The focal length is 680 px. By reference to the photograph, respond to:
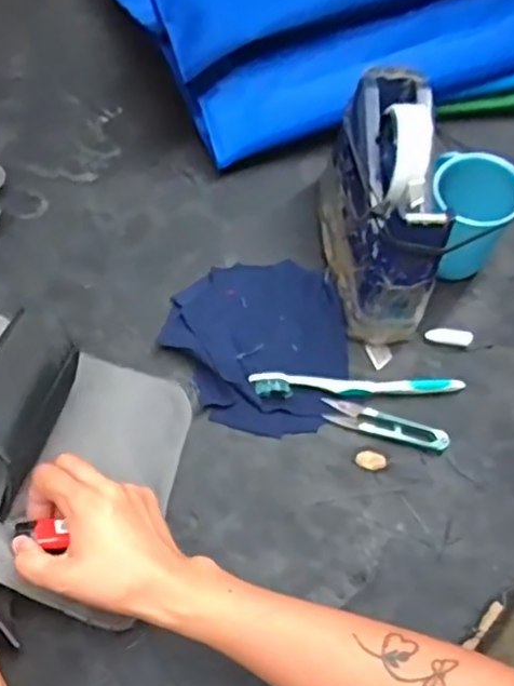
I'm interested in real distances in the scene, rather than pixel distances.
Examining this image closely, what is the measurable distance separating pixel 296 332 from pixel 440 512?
0.19 metres

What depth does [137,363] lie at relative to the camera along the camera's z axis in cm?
58.3

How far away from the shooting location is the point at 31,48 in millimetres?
806

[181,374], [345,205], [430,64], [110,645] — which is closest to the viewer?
[110,645]

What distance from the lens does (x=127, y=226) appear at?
67.7 centimetres

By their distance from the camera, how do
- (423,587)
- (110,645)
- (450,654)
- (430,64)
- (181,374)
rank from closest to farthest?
(450,654), (110,645), (423,587), (181,374), (430,64)

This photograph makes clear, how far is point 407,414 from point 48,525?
30.9cm

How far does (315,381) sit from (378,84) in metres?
0.26

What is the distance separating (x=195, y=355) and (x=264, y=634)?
0.27 m

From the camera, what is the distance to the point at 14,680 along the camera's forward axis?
406 mm

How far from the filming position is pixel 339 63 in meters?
0.75

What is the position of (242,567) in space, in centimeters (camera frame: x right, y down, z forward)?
(-0.9, 16.6, 48.8)

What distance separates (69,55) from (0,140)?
14.8cm

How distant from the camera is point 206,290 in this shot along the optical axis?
63.0 centimetres

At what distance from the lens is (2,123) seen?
73.2cm

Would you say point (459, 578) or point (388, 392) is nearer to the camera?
point (459, 578)

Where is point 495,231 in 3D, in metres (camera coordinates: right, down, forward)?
(0.200, -0.088, 0.658)

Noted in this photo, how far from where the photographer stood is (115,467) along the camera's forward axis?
0.52 meters

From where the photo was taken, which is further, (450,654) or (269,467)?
(269,467)

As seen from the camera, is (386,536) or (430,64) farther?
(430,64)

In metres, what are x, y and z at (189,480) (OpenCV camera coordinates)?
(-0.052, 0.107, 0.522)

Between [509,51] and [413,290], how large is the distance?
1.151ft

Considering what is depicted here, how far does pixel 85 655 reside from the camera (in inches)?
16.89
